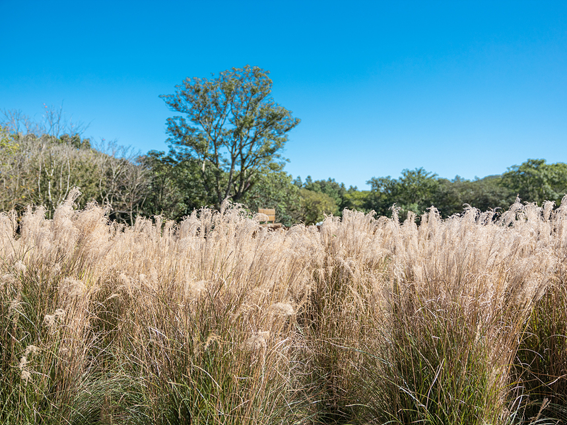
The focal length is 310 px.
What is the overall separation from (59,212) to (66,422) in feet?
4.33

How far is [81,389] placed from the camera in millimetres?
1939

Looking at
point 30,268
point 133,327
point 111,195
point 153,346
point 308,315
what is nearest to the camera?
point 153,346

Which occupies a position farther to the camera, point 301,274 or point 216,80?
point 216,80

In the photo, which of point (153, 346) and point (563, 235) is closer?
point (153, 346)

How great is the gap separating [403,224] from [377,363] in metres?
2.43

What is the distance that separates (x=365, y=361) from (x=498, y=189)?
3197 centimetres

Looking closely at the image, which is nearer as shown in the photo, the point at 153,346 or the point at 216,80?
the point at 153,346

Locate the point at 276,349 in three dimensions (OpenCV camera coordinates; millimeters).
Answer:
(-34, 722, 1639)

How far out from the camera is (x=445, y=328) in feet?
4.92

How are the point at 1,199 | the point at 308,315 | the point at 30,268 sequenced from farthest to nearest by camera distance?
the point at 1,199 → the point at 308,315 → the point at 30,268

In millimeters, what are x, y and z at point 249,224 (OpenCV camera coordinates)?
(-230, 81, 2091)

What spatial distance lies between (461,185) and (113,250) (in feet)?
106

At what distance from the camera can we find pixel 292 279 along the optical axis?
88.7 inches

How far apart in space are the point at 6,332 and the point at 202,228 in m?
1.27

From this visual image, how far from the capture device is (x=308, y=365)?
2322 mm

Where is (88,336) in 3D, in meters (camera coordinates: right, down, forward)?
(-1.48, 0.94, 2.38)

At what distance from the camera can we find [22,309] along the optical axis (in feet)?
6.00

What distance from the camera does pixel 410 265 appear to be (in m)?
1.87

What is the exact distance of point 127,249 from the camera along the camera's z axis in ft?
10.3

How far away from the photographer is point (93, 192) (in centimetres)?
1309

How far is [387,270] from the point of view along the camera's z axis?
2923 millimetres

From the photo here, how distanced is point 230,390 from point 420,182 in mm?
33077
